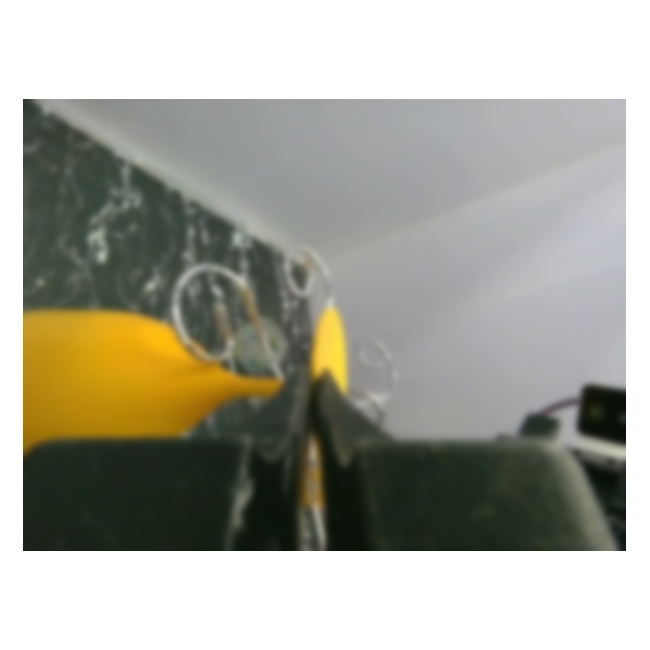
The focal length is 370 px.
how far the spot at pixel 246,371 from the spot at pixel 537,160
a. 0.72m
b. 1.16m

a. 0.72m

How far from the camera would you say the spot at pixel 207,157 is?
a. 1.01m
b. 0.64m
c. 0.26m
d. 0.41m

b. 0.64m

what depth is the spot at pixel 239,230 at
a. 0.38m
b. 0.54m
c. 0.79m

c. 0.79m

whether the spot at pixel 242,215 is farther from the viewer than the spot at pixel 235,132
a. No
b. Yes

b. Yes

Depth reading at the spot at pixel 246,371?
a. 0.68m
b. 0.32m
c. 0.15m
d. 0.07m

a. 0.68m

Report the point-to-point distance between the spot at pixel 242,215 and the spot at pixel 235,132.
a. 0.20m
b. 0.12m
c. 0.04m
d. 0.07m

a. 0.20m

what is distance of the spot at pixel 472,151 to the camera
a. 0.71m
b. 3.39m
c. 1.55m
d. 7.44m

a. 0.71m

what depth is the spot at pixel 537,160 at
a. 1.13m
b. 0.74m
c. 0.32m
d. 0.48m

b. 0.74m

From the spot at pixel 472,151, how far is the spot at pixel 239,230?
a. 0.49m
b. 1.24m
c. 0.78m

a. 0.49m

